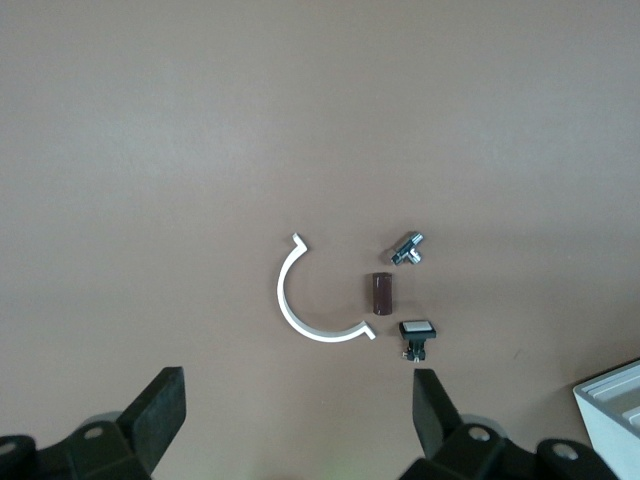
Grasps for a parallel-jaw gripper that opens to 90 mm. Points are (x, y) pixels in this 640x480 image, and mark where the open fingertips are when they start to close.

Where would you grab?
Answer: [[397, 236], [419, 265]]

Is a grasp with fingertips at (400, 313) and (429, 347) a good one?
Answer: No

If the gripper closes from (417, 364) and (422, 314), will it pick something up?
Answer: Yes

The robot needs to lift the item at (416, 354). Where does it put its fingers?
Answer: [[392, 339], [441, 331]]

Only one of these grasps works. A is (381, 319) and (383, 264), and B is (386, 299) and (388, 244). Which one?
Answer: A

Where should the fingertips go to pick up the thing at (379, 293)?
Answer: [[366, 292], [395, 291]]

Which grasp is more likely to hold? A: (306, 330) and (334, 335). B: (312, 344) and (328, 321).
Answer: B

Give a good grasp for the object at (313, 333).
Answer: [[284, 322], [301, 310]]

